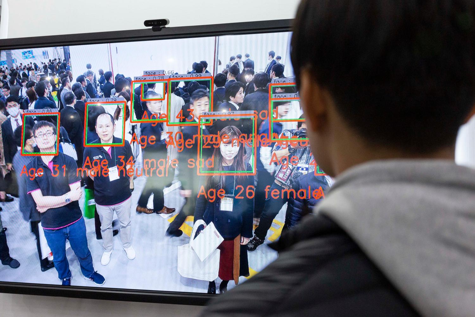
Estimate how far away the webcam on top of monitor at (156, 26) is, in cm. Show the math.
Edges: (144, 24), (169, 22)
True size ≈ 11.4 cm
Apparent size = √((169 − 144)² + (24 − 22)²) = 25 px
Focal length ≈ 340 px
Depth = focal length × true size / apparent size = 340 × 11.4 / 25 = 155.0 cm
